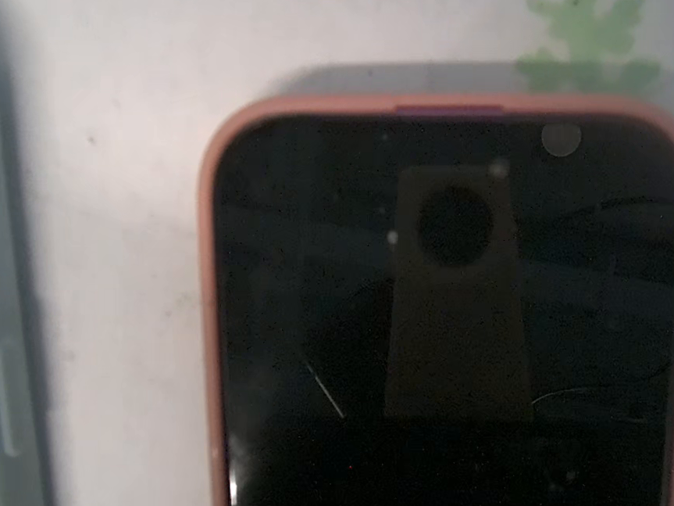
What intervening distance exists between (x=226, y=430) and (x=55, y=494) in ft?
0.13

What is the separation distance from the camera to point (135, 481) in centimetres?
9.9

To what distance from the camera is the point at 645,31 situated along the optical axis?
0.08 m

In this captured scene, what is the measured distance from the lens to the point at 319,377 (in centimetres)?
8.2

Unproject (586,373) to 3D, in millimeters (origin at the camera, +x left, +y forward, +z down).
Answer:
(-38, 73, 17)

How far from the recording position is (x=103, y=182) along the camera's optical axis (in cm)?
9.6

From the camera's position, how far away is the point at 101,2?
0.310 ft

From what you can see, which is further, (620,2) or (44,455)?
(44,455)

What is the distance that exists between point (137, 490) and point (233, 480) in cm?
2.4

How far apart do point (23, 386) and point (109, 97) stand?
0.05m

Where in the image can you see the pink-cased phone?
(451, 383)

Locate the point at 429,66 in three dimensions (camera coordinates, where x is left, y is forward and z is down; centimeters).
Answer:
(-1.6, 8.5, -2.7)

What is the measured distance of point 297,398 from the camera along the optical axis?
0.08 meters

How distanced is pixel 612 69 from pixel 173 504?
103 mm

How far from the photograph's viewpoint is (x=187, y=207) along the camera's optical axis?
0.307 ft

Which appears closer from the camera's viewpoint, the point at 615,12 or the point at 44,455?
the point at 615,12

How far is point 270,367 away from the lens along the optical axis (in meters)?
0.08
